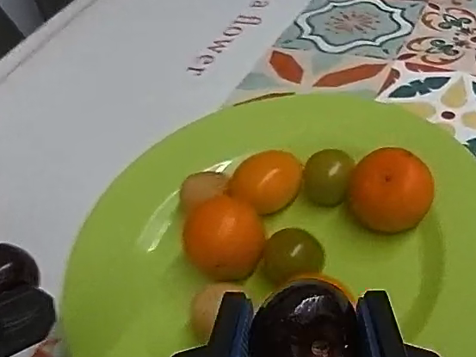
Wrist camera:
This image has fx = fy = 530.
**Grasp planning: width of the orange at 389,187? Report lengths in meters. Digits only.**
0.039

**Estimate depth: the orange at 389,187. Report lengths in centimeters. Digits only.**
24.0

